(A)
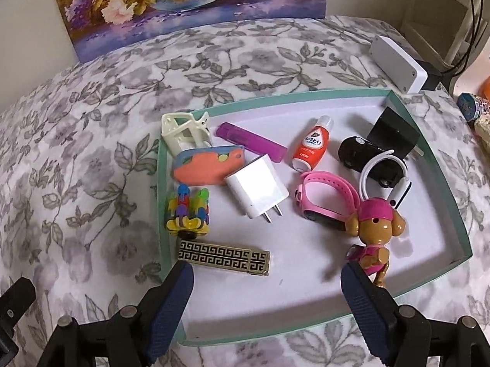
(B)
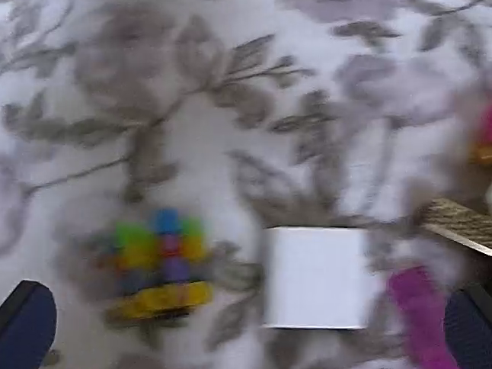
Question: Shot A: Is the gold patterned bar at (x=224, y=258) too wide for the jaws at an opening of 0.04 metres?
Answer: No.

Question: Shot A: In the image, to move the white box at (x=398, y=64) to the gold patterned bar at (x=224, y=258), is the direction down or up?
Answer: Down.

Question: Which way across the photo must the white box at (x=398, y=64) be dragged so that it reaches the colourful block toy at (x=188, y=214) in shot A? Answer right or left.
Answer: Left.

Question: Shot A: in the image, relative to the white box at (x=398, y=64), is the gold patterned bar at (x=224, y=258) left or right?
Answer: Left.

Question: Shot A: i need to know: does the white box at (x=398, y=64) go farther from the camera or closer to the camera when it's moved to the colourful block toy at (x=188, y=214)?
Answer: Closer.

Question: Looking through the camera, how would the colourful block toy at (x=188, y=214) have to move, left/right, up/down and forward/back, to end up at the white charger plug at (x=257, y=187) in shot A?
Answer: Right 0.058 metres, then up 0.023 metres, then forward 0.004 metres.

